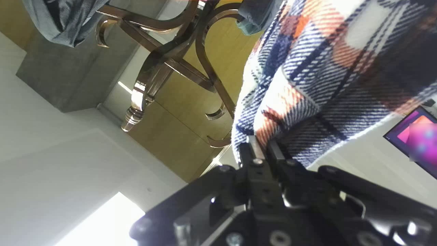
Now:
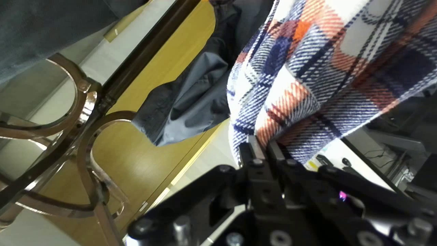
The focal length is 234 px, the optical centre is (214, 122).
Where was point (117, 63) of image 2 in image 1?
hidden
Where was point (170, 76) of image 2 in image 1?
hidden
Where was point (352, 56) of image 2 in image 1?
moved
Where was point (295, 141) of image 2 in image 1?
moved
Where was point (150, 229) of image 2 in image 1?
on the gripper
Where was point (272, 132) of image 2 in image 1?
moved
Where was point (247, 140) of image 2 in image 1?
moved
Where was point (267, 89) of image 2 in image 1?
moved
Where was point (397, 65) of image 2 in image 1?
moved
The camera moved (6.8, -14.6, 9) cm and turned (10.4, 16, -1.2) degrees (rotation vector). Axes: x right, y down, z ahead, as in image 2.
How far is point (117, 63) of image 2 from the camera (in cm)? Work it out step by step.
In image 1: hidden, so can't triangulate
Estimated depth ≈ 242.7 cm
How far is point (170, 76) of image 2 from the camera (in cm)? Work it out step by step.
In image 1: hidden, so can't triangulate
Estimated depth ≈ 226.2 cm
